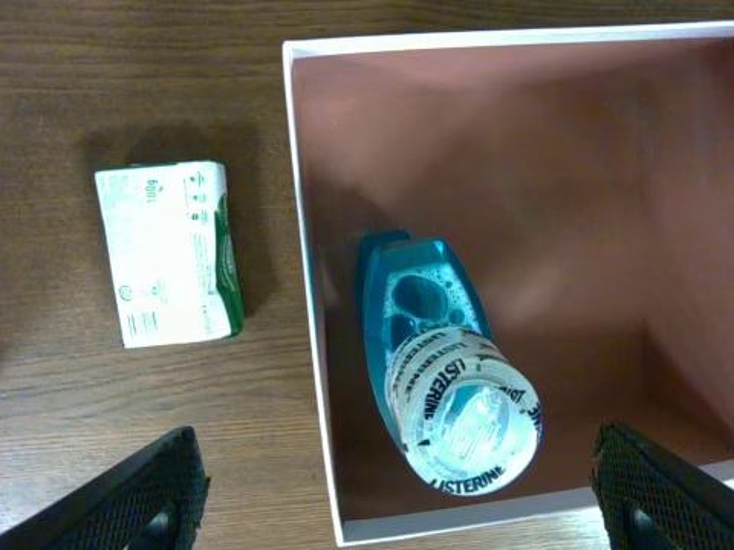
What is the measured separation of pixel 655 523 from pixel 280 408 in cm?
23.3

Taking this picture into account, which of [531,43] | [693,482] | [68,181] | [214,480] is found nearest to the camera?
[693,482]

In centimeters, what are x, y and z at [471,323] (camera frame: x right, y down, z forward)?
(3.0, 1.4, 14.2)

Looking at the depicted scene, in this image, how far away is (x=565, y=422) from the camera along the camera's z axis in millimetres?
289

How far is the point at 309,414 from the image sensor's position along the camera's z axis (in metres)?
0.28

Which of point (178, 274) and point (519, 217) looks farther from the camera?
point (519, 217)

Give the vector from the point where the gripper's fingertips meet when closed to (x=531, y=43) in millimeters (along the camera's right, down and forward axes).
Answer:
(58, -125, 95)

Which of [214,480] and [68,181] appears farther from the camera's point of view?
[214,480]

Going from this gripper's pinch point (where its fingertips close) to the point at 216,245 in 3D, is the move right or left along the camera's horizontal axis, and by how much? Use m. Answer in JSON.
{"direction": "left", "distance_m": 0.079}

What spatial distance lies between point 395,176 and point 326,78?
6.3 cm

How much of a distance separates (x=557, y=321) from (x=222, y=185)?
0.20 metres

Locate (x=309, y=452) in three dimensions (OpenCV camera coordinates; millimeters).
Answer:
(-32, 102, 287)

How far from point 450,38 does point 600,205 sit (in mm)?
148

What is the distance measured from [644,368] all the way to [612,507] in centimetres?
23.9

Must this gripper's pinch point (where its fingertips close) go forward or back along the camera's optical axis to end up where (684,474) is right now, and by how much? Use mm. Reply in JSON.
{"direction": "back", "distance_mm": 27}

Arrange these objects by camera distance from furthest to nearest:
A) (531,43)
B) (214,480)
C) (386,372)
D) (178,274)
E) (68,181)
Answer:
(214,480) → (68,181) → (178,274) → (531,43) → (386,372)

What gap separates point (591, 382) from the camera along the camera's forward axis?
0.29m

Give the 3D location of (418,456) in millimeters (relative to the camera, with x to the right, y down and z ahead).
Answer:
(11, 38, 104)

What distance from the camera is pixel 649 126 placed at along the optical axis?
0.27m

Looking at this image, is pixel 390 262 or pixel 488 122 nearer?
pixel 390 262

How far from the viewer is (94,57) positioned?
10.15 inches

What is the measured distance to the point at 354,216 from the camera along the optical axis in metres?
0.27

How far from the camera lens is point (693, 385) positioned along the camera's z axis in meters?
0.25

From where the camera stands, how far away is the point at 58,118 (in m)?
0.26

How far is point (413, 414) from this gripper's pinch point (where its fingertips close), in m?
0.01

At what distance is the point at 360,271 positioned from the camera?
267mm

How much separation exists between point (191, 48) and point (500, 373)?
0.781 ft
